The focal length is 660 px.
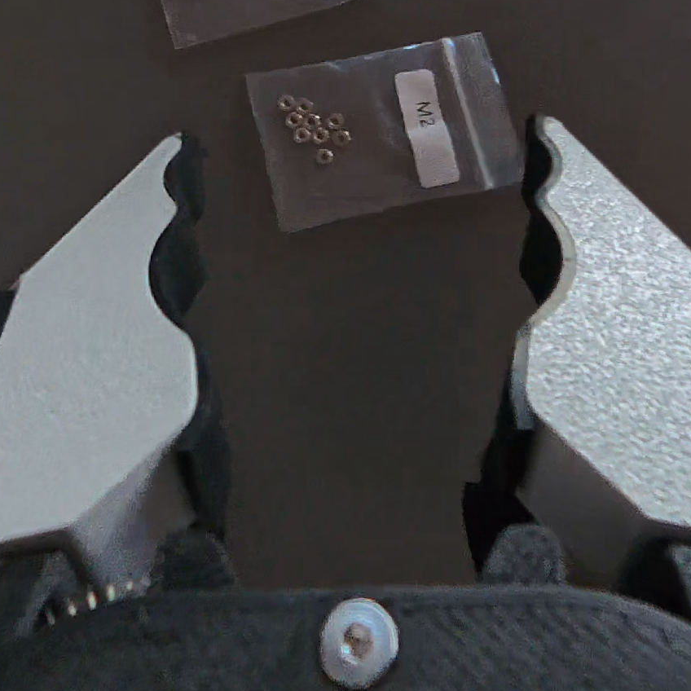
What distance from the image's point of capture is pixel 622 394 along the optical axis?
7.7cm

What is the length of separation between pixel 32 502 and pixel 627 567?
0.192 feet

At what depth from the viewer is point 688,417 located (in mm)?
75

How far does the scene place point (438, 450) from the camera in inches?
6.23

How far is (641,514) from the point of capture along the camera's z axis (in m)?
0.067

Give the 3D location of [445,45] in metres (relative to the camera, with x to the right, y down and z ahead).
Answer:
(0.026, -0.076, 0.154)

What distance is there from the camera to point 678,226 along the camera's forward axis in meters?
0.160

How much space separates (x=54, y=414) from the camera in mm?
78

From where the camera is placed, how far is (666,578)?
0.065m

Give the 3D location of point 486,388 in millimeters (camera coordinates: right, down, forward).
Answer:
(33, 8, 158)

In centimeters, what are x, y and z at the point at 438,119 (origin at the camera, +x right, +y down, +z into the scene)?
(2.4, -5.6, 15.4)

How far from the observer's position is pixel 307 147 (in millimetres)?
152

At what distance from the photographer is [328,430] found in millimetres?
156
